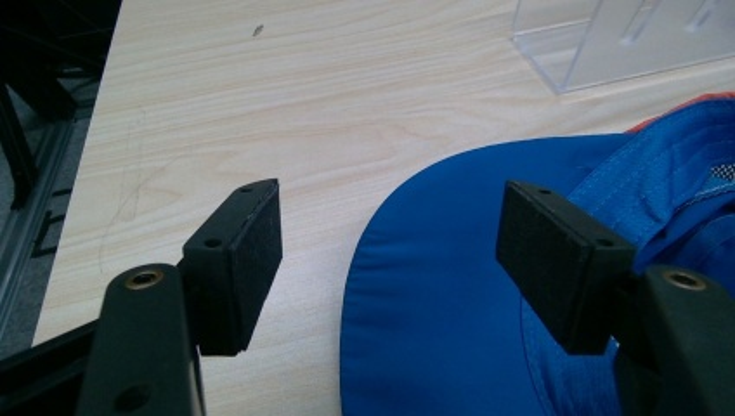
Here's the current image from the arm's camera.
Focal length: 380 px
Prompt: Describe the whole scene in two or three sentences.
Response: Two black gripper fingers reach over a pale wood-grain tabletop, with a blue fabric hat on the right side. A clear plastic item stands near the top right corner. Past the left edge of the table, the dark floor and some dark framework can be seen.

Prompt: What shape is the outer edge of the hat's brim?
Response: Curved and rounded

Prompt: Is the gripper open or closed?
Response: The gripper is open, with a wide gap between its two fingers.

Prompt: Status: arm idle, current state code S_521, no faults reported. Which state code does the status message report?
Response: S_521

Prompt: What depth does the camera see the spot at (73, 295) at, in inches? Answer in JSON.
Response: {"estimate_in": 7}

Prompt: How far does the blue brim seen at (434, 286) lie from the point of view of this shot, in inches? Answer in JSON.
Response: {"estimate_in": 6}

